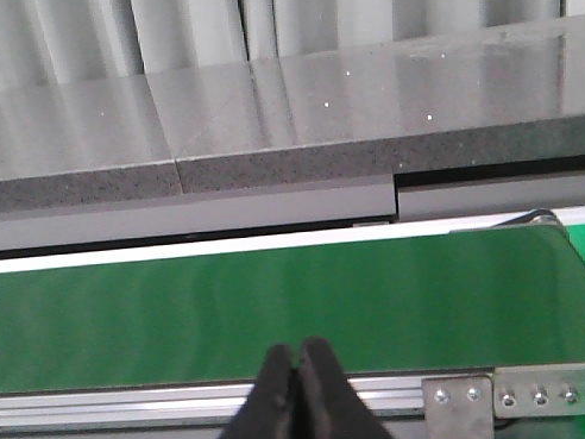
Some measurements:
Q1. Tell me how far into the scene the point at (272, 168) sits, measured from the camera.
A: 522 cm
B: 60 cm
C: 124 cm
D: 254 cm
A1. B

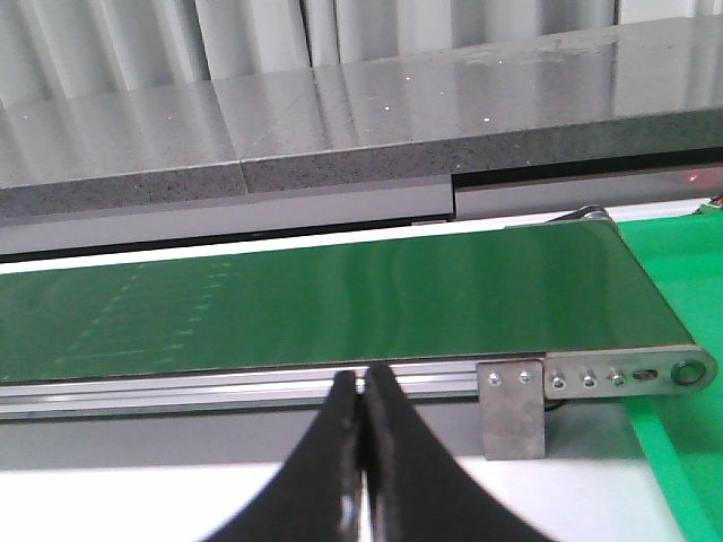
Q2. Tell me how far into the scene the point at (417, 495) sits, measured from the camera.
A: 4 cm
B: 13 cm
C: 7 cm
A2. C

